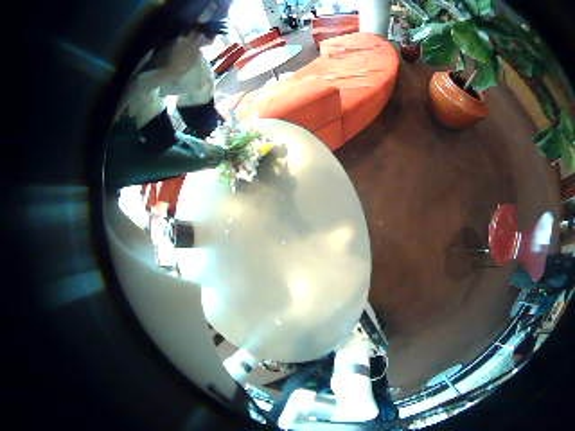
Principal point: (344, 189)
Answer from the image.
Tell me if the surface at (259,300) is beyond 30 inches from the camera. No.
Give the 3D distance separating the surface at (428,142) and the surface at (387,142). The real-world distance between the surface at (428,142) and the surface at (387,142) is approximately 17.3 inches.
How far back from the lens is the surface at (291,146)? Measured from the camera, the surface at (291,146) is 14.6 inches away.
